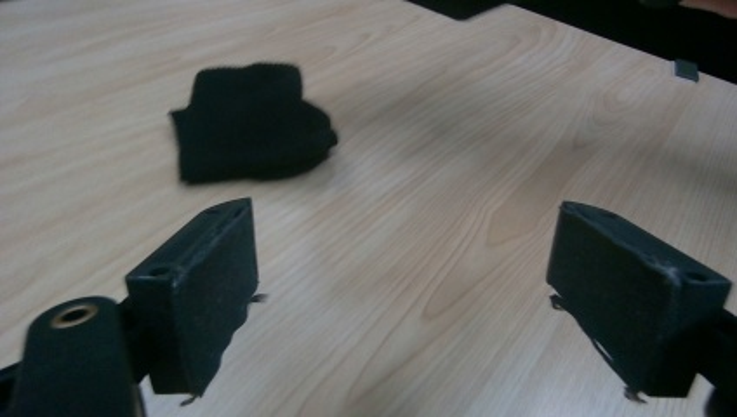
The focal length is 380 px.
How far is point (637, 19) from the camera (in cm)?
46.0
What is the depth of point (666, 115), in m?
0.32
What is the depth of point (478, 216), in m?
0.22
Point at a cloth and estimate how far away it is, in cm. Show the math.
Location: (247, 122)
Endpoints: (176, 131), (326, 114)
Apparent span = sqrt((326 - 176)^2 + (131 - 114)^2) = 151 px
Actual span ≈ 9.0 cm
Depth = focal length * actual span / apparent span = 380 * 9.0 / 151 = 22.6 cm
